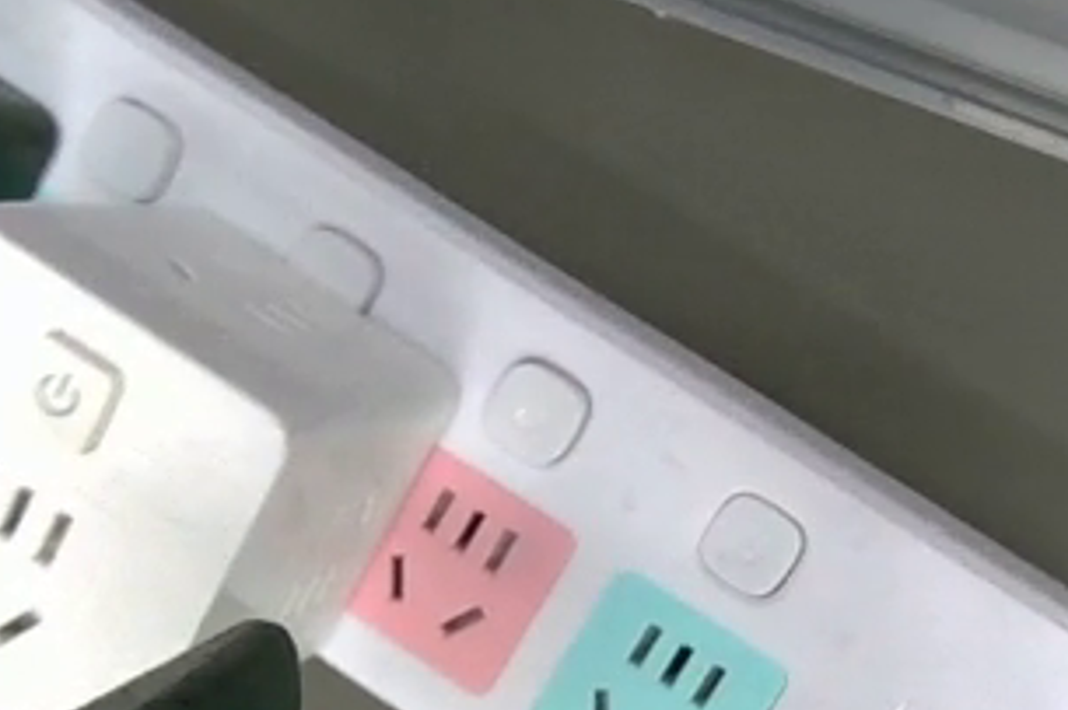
To carry the plug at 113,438 over to the button at 751,550, should the arm head toward the right side of the frame?
Answer:
Yes
Which would take more copies to span the length of a table: the plug or the button at 751,550?
Answer:
The button
Is it false or true that the plug lies on the side of the button at 751,550 opposite the right?
Answer:
True
Would someone be mistaken to describe the button at 751,550 as bigger than the plug?
Answer:
Yes
